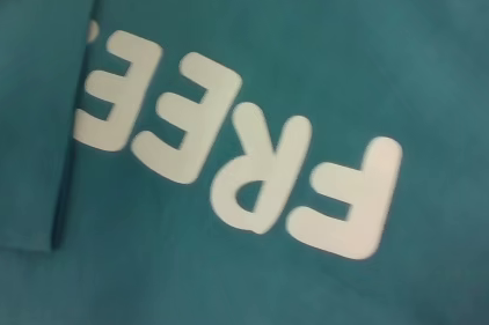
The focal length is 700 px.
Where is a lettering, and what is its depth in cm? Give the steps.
Pixel: (239, 161)
Edges: (229, 160), (296, 180)
Span in pixels = sqrt((296 - 229)^2 + (180 - 160)^2) = 70 px
Physical span ≈ 2.9 cm
Depth = focal length * physical span / span in pixels = 700 * 2.9 / 70 = 29.0 cm
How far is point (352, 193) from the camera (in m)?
0.263
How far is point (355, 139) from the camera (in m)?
0.268
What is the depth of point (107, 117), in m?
0.315
